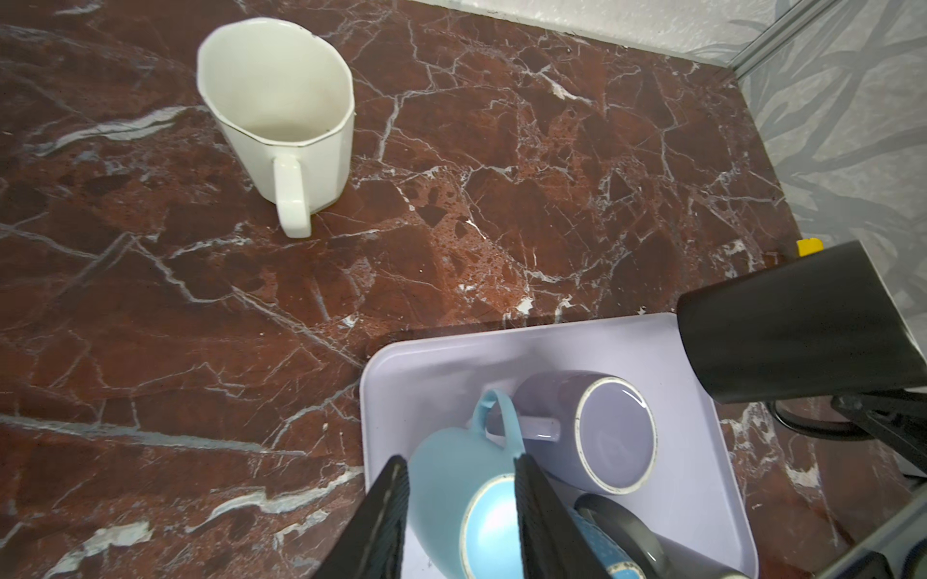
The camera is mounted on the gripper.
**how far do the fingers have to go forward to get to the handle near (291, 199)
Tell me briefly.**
Roughly 131 mm.

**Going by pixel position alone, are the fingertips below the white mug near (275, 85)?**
Yes.

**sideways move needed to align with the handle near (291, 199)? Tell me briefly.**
97 mm left, more or less.

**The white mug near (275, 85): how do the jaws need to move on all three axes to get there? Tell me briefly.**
Travel 131 mm left, 105 mm up and 212 mm forward.

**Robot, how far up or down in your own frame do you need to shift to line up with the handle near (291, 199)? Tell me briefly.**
Approximately 46 mm up.

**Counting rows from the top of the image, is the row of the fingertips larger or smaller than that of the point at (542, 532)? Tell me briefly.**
The row number is smaller for the fingertips.

